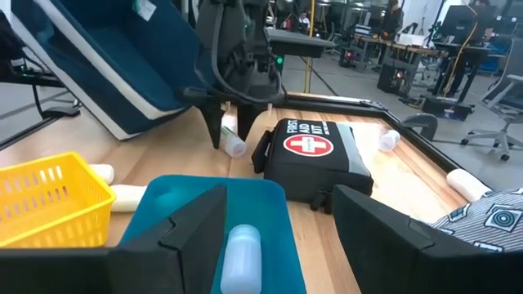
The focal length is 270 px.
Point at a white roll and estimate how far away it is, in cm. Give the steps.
Pixel: (462, 180)
Opposite edges: (460, 193), (473, 176)
Apparent span = sqrt((473 - 460)^2 + (193 - 176)^2) = 21 px
True span: about 3.3 cm
Distance from the camera = focal length * true span / apparent span = 270 * 3.3 / 21 = 42.4 cm
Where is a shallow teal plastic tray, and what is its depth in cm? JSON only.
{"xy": [257, 204], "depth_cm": 27.6}
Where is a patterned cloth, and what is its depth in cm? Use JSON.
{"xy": [484, 223], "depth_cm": 20.1}
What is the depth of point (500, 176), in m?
2.31
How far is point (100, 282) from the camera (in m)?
0.04
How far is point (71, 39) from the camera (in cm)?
32.6
